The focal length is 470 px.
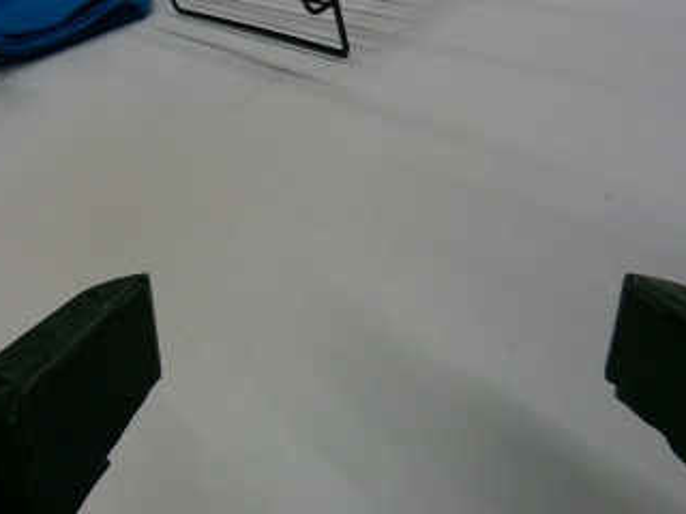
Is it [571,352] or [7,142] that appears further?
[7,142]

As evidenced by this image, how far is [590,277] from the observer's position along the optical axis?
0.509 ft

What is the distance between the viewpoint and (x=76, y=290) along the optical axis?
7.91 inches

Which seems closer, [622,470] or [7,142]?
[622,470]

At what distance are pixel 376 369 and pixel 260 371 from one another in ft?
0.130

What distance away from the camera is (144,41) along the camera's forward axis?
0.361 metres

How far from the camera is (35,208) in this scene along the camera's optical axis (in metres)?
0.247

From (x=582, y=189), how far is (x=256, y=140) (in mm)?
157

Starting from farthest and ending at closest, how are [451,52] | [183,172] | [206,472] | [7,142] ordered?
[7,142] → [451,52] → [183,172] → [206,472]

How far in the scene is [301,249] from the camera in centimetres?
18.9

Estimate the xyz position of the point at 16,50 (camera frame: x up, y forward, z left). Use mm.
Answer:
(171, 379, 270)

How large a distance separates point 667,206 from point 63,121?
0.340 metres

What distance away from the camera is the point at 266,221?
20.4 cm

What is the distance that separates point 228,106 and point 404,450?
0.716 feet

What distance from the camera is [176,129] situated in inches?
10.57

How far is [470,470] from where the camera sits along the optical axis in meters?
0.126

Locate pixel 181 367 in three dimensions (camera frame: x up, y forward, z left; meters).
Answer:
(-0.039, 0.165, 0.058)

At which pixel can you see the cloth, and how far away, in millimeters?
[46, 26], 381 millimeters
